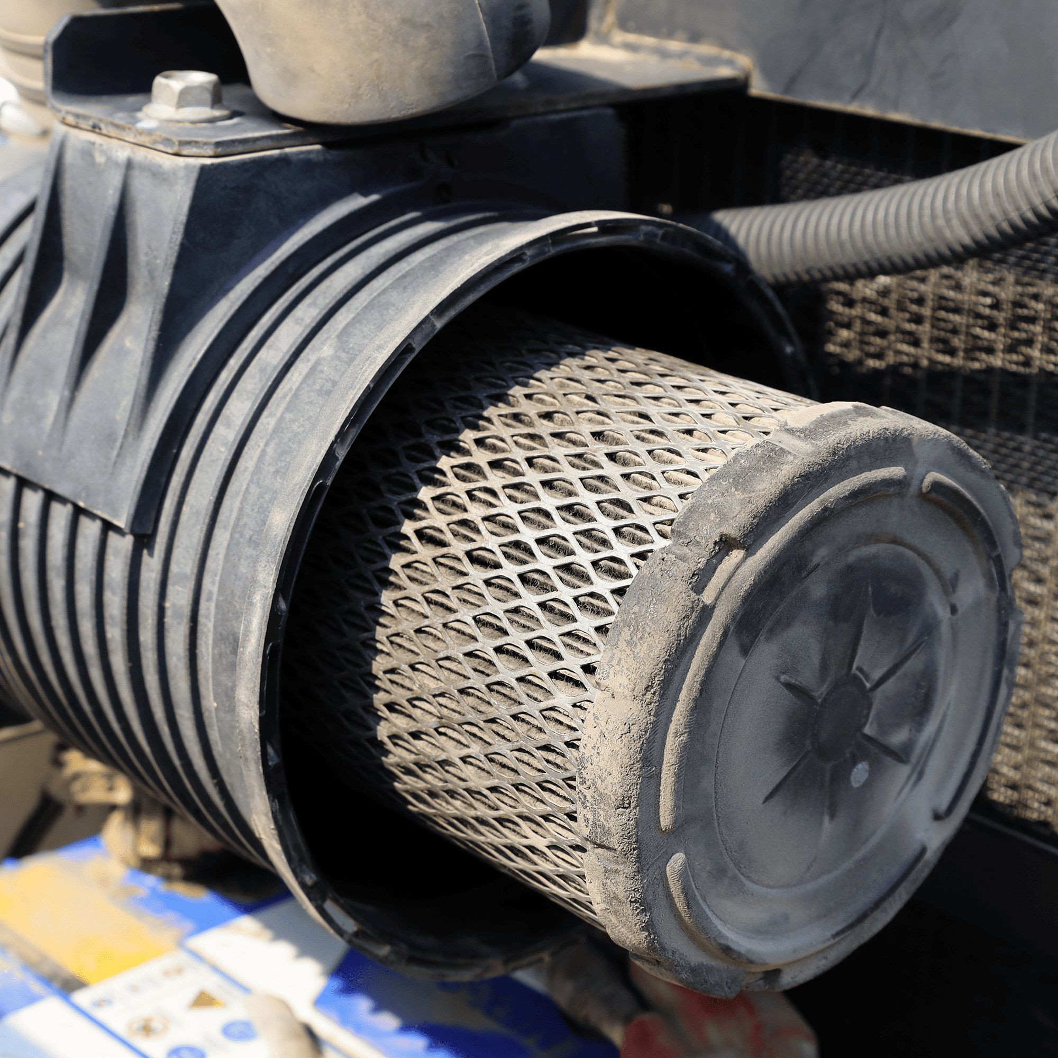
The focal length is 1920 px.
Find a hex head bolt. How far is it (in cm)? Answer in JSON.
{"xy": [186, 97], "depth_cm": 55.1}
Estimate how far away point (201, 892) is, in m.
0.700
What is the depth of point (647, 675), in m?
0.457
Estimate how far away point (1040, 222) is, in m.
0.562
